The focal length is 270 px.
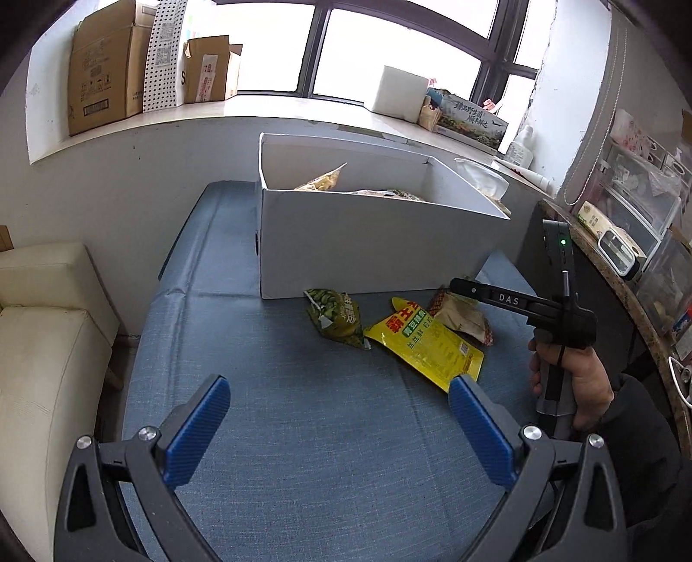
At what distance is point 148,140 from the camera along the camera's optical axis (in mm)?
331

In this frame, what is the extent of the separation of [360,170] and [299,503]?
426 millimetres

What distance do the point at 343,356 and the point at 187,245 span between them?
24.2 cm

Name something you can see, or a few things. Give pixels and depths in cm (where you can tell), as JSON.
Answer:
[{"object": "small green light", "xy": [562, 242], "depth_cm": 18.0}, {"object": "dark sleeve", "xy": [640, 432]}]

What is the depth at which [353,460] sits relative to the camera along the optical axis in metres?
0.175

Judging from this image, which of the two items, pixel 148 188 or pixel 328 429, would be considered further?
pixel 148 188

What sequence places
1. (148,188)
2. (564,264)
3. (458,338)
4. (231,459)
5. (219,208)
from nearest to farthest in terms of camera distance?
(231,459)
(564,264)
(458,338)
(219,208)
(148,188)

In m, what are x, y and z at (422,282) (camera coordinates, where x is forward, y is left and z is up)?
(0.311, -0.098, 0.021)

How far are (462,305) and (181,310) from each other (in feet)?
1.021

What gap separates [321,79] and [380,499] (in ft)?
3.683

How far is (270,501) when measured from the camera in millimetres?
140

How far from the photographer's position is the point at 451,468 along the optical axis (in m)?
0.178

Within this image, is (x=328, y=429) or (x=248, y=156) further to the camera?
(x=248, y=156)

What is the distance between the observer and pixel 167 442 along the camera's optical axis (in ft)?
0.195

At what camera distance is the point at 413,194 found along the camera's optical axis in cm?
43.5

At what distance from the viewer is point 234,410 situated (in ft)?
0.596

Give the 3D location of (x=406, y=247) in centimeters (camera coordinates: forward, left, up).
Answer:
(26.0, -6.6, 5.3)

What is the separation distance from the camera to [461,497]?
0.158 meters
